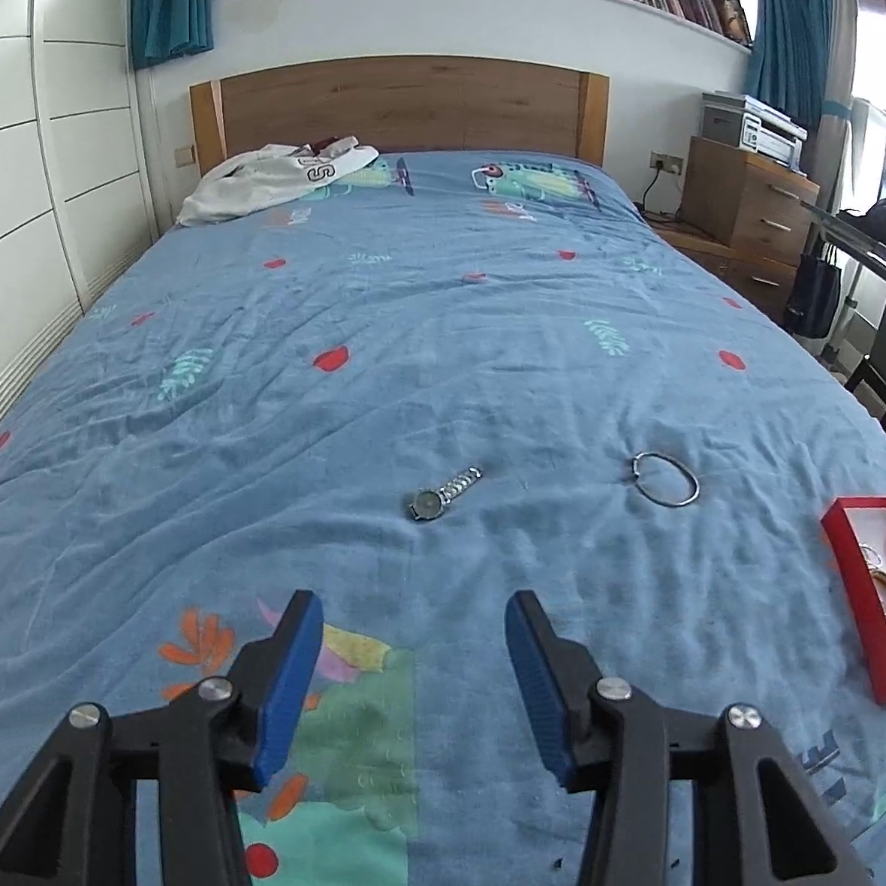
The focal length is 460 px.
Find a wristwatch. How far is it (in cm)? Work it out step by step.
Position in the image: (441, 492)
Opposite edges: (408, 514), (480, 478)
Apparent size = √((480 - 408)² + (514 - 478)²) = 80 px
True size ≈ 6.6 cm
Distance = focal length · true size / apparent size = 460 · 6.6 / 80 = 38.0 cm
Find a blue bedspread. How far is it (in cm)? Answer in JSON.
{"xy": [348, 394], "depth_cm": 43.9}
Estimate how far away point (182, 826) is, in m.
0.044
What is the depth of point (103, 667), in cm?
25.6
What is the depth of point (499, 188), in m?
1.119
